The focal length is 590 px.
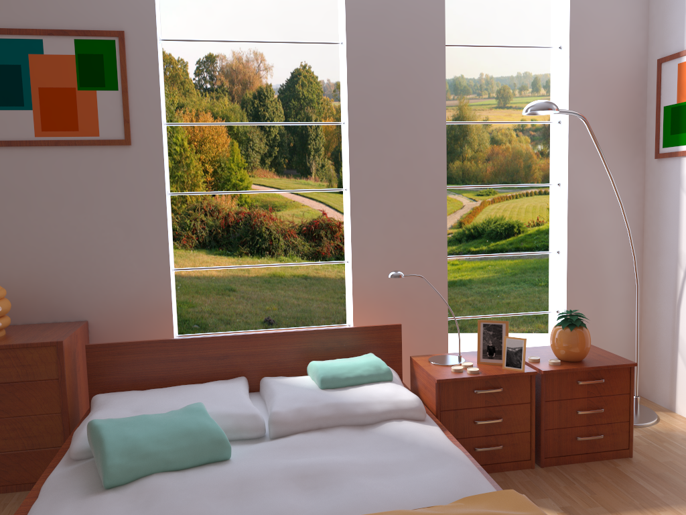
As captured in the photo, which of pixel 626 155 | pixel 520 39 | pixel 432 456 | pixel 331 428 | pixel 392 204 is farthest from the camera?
pixel 520 39

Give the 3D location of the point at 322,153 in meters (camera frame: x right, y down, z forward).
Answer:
(-0.17, -0.87, 5.02)

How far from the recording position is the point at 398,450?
6.71 feet

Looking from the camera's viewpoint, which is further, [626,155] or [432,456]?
[626,155]

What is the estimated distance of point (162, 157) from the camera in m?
2.81

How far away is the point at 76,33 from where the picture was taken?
2.69 meters

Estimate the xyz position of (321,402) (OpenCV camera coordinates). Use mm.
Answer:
(-81, 554, 2278)

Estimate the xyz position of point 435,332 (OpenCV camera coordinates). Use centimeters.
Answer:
(49, 40, 314)

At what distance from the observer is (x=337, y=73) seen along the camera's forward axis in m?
4.97

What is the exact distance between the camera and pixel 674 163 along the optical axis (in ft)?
9.99

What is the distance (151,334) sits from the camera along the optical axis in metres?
2.88

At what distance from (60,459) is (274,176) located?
323 cm

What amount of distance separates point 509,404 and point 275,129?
323cm

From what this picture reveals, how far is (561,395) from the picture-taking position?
253 centimetres

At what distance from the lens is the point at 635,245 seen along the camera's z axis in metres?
3.30

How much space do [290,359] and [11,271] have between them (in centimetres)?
135

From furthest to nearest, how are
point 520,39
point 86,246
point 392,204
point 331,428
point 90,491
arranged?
1. point 520,39
2. point 392,204
3. point 86,246
4. point 331,428
5. point 90,491

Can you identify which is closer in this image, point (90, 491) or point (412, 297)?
point (90, 491)

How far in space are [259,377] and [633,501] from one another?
1603mm

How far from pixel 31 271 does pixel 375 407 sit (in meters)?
1.72

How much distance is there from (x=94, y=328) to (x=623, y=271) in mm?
2796

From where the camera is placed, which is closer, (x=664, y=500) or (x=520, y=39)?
(x=664, y=500)

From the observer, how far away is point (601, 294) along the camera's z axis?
3293 millimetres
